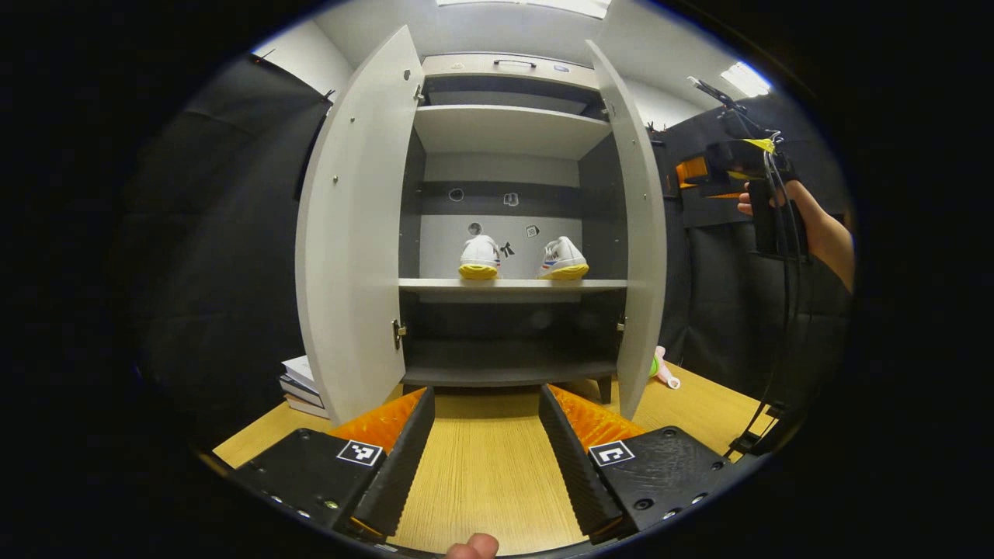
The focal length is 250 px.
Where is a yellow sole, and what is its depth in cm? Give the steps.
Location: (470, 270)
Endpoints: (459, 272), (497, 272)
Size in the image = 497 - 459 = 38 px
Actual size ≈ 6.4 cm
Depth = focal length × actual size / size in the image = 250 × 6.4 / 38 = 42.1 cm
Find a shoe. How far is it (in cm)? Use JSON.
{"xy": [564, 265], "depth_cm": 41.3}
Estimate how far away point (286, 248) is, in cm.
63.5
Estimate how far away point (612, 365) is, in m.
0.476
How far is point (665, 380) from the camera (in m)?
0.515
